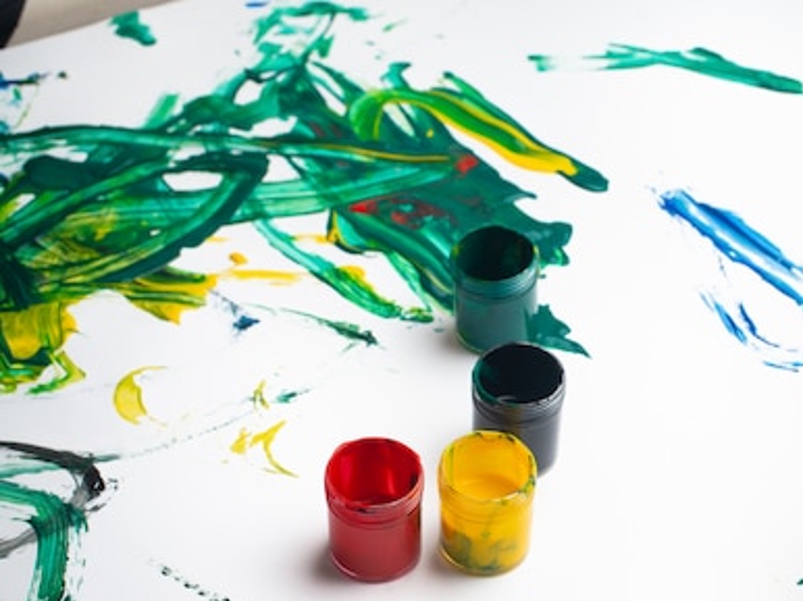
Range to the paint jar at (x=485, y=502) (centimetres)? Approximately 71.3 centimeters.
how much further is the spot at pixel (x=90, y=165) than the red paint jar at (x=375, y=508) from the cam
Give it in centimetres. It's 13.9 centimeters deeper.
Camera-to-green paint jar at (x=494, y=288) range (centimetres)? It's about 78.1 centimeters away.
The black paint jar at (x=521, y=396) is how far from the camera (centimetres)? 77.2 centimeters or so.
